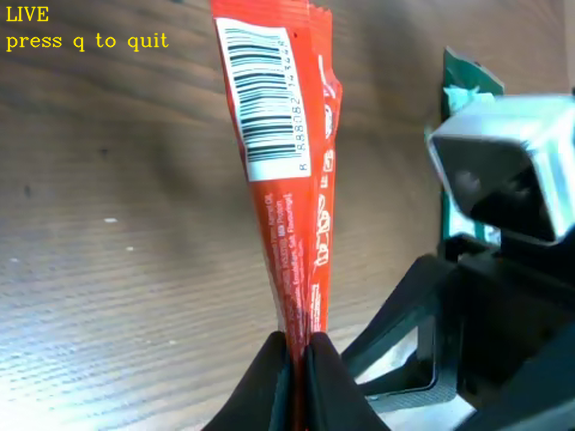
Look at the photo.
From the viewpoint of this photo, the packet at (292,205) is 9 centimeters away.
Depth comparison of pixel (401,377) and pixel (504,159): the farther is pixel (401,377).
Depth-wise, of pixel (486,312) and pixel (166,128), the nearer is pixel (486,312).
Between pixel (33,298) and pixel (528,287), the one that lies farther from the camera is pixel (33,298).
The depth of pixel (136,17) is 21 centimeters.
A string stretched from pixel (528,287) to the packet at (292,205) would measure 10 centimeters.
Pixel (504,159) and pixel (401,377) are 10 centimeters apart.
